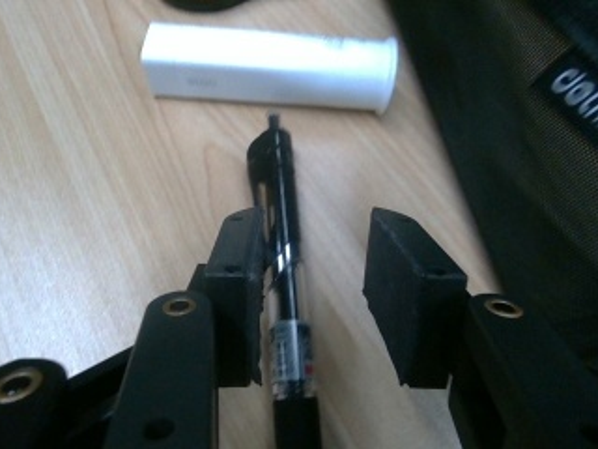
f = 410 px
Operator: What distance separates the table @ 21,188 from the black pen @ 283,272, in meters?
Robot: ~0.096 meters
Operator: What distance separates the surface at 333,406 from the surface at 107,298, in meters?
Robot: ~0.072 meters
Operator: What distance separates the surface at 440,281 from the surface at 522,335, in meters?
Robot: ~0.015 meters
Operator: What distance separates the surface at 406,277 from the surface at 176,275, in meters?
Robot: ~0.073 meters
